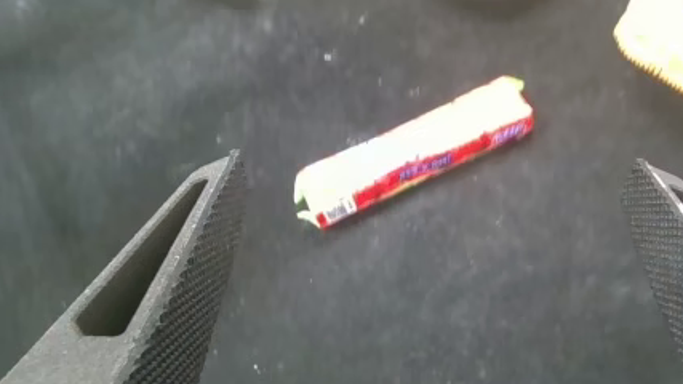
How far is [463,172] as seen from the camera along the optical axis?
0.273 m

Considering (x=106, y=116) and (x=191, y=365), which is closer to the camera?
(x=191, y=365)

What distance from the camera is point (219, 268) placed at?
111 mm

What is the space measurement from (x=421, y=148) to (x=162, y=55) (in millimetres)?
215

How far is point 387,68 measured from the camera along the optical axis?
1.062 feet

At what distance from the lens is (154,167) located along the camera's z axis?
32.9 centimetres

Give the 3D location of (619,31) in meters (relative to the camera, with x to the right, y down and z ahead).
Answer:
(0.163, -0.094, 0.288)

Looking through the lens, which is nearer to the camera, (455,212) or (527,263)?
(527,263)

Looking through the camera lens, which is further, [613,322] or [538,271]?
[538,271]

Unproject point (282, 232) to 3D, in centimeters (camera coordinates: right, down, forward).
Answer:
(-3.1, 2.2, 28.3)

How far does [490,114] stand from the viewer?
0.268 meters

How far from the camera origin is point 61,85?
391 mm

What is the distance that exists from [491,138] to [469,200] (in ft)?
0.116

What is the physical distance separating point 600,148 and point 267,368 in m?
0.200

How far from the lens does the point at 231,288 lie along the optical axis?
0.899ft

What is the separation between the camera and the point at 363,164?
0.889 ft

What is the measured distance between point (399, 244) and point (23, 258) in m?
0.220

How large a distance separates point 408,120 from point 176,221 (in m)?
0.209

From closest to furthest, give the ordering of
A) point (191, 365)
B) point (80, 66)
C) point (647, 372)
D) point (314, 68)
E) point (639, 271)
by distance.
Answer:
point (191, 365)
point (647, 372)
point (639, 271)
point (314, 68)
point (80, 66)

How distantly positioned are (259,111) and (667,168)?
9.19 inches

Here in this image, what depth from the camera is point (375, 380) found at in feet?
0.758

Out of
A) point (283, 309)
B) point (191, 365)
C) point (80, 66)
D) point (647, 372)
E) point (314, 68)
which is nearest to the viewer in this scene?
point (191, 365)

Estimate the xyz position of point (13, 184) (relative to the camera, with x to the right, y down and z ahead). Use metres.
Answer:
(-0.207, -0.004, 0.351)
